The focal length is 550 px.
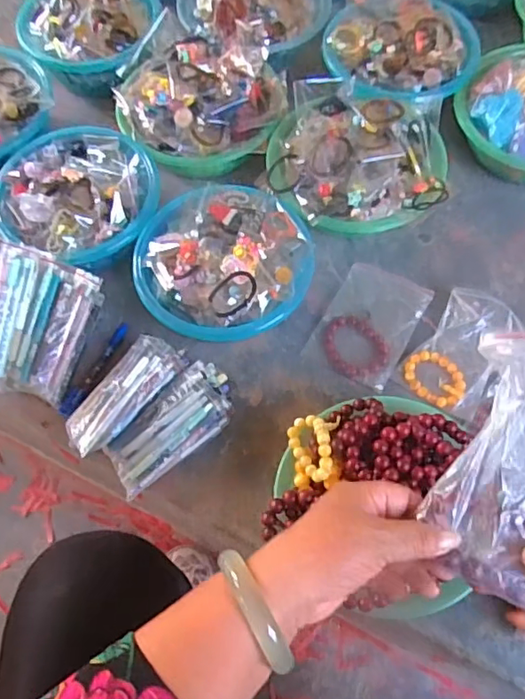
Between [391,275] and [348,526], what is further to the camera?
[391,275]

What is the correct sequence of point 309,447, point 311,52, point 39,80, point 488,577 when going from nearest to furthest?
point 488,577, point 309,447, point 39,80, point 311,52

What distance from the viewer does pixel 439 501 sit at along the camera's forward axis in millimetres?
336

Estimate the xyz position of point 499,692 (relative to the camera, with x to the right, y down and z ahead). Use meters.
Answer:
(0.319, 0.460, 0.677)

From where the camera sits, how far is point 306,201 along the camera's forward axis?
78.0 cm

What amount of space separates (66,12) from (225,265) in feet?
1.719

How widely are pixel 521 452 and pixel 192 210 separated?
1.778 ft

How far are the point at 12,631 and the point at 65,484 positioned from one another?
0.541 metres

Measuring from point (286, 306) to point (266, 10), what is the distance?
52.7 cm

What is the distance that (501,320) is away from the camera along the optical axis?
0.724 m

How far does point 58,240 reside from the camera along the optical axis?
0.727m

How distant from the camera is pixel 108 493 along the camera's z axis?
0.840 meters

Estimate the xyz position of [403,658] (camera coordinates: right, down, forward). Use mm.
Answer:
(200, 435, 714)

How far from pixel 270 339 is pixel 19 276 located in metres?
0.316

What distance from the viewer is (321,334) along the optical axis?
748mm

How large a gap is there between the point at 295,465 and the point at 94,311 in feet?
1.133

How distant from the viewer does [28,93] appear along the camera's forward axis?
864 millimetres

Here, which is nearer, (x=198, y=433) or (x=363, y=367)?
(x=198, y=433)

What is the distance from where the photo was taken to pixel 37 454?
0.873m

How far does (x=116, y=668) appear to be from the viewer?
0.880 feet

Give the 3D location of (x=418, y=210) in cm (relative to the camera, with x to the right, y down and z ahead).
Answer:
(20.2, -17.4, 76.8)

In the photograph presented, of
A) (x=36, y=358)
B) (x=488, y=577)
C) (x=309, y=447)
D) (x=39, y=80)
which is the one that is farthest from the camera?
(x=39, y=80)

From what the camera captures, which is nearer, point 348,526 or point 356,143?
point 348,526
